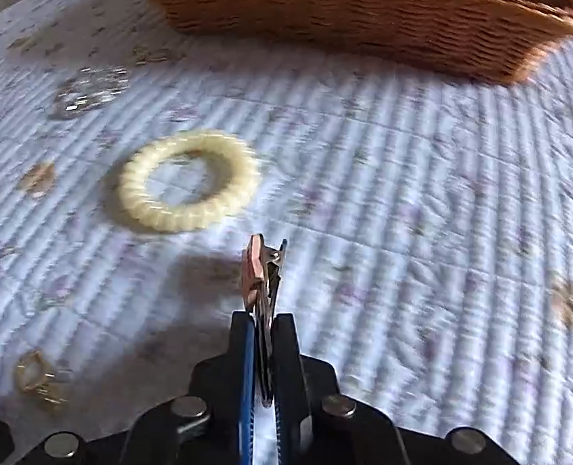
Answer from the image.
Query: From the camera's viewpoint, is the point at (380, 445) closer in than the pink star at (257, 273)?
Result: yes
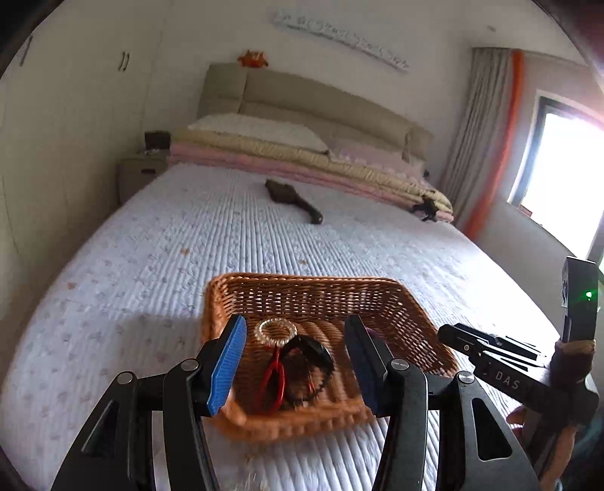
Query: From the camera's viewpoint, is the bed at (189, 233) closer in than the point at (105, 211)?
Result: yes
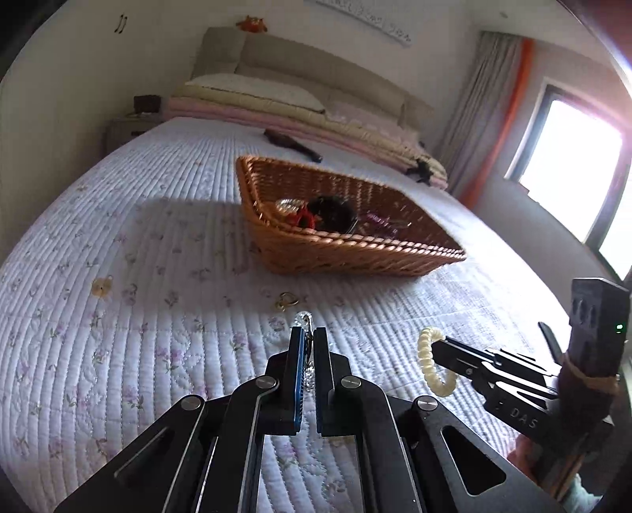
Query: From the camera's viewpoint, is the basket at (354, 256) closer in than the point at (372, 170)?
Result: yes
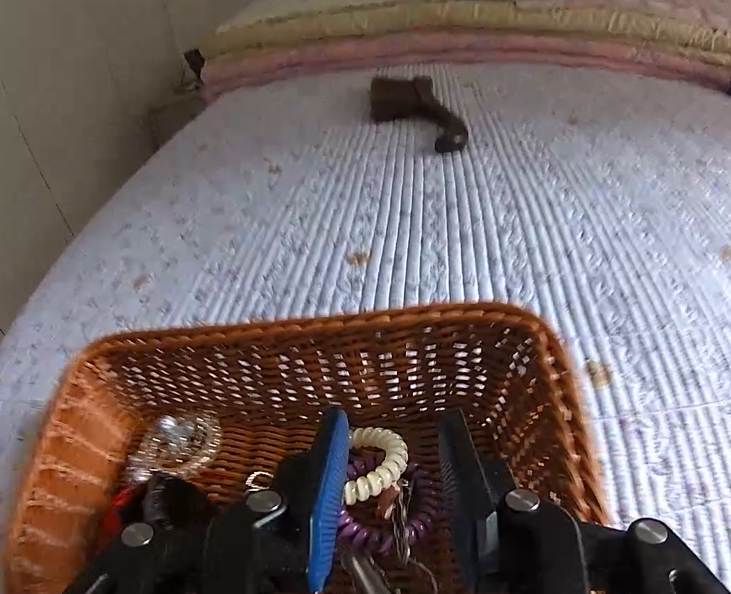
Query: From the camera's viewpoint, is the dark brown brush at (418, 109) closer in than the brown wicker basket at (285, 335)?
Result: no
